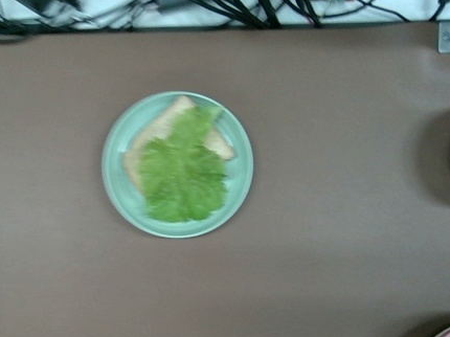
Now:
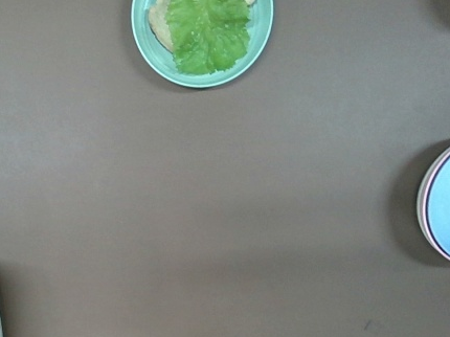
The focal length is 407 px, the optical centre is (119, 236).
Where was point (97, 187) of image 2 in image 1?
[55, 327]
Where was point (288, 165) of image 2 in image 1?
[264, 327]
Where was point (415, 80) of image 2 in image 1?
[407, 250]
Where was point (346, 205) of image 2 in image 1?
out of view
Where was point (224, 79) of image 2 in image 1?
[199, 230]
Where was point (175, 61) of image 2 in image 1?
[148, 207]
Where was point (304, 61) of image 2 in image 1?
[285, 218]
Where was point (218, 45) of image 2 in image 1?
[193, 196]
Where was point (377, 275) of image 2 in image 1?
out of view
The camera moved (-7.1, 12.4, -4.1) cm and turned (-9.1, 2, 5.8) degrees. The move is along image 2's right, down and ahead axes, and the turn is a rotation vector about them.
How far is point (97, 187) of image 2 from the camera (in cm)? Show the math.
Same point in image 1: (55, 327)
Lens distortion: small
With the camera's turn undone = (55, 327) rotated by (9.1, -2, -5.8) degrees = (48, 268)
Parallax in y = 268 - 187 = 81 px
Pixels from centre = 268 - 236 = 32 px
Depth = (focal length * move down - pixels from centre * move ahead) / parallax = (407 * 12.4 - 32 * (-4.1)) / 81 = (5046.8 - (-131.2)) / 81 = 5178 / 81 = 63.9 cm
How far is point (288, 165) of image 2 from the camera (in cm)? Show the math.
Same point in image 1: (264, 327)
Lens distortion: small
With the camera's turn undone = (264, 327) rotated by (9.1, -2, -5.8) degrees = (250, 247)
Parallax in y = 247 - 165 = 82 px
Pixels from centre = 247 - 236 = 11 px
Depth = (focal length * move down - pixels from centre * move ahead) / parallax = (407 * 12.4 - 11 * (-4.1)) / 82 = (5046.8 - (-45.1)) / 82 = 5091.9 / 82 = 62.1 cm
